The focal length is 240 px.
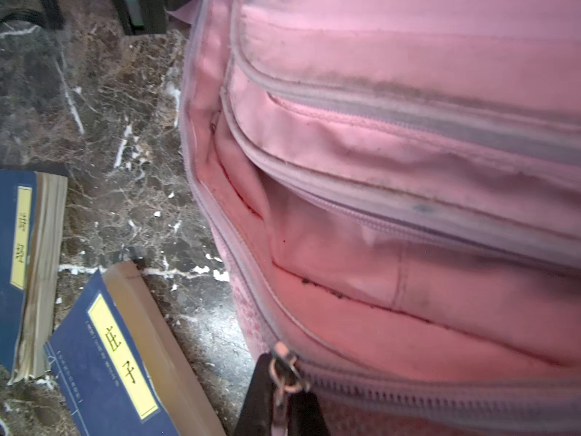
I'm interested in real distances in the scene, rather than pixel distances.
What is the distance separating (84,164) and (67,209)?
0.154ft

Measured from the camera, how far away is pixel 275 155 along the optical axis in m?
0.123

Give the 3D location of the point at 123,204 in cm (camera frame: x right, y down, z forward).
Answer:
(-15.2, -1.1, 21.4)

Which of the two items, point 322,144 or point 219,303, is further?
point 219,303

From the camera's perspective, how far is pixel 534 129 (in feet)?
0.259

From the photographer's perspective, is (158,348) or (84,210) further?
(84,210)

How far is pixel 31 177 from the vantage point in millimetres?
218

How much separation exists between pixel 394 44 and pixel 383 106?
22 millimetres

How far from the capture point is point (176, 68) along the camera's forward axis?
20.5 centimetres

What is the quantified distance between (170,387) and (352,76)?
213mm

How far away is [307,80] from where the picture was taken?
0.350 feet

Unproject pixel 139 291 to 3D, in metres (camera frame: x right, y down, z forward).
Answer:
(-0.125, 0.057, 0.194)

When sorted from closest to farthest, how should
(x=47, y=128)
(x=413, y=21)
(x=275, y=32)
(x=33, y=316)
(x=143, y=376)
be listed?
(x=413, y=21)
(x=275, y=32)
(x=143, y=376)
(x=33, y=316)
(x=47, y=128)

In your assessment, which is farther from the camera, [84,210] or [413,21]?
[84,210]

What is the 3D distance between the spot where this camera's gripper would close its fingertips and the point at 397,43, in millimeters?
122

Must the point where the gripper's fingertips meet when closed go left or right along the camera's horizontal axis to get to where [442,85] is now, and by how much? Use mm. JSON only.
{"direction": "right", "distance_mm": 57}

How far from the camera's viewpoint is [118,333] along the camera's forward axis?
0.179 meters

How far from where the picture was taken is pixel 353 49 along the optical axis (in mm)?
100

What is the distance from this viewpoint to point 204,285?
7.49 inches

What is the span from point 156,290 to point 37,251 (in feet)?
0.421

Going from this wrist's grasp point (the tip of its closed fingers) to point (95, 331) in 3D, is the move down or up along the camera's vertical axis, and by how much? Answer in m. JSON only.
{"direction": "down", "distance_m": 0.035}

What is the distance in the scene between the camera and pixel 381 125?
3.82 inches

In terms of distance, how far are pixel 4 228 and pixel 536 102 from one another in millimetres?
404

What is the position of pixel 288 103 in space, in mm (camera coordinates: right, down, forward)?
(-1, -50, 117)

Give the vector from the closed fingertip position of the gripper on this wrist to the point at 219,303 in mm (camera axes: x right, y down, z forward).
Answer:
(-49, 9, 94)

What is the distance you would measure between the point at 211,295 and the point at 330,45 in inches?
6.67

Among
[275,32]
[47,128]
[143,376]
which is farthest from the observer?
[47,128]
